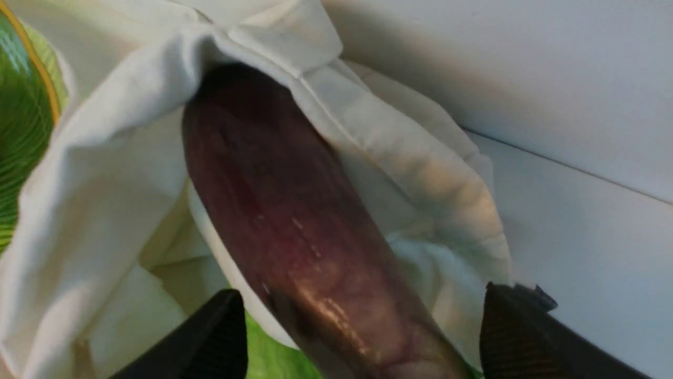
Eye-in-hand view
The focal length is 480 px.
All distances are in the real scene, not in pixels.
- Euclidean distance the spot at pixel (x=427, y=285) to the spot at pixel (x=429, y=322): 3.2 in
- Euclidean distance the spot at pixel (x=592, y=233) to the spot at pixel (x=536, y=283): 1.8 in
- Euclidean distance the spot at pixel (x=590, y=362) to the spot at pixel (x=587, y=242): 8.6 in
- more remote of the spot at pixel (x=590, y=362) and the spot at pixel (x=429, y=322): The spot at pixel (x=429, y=322)
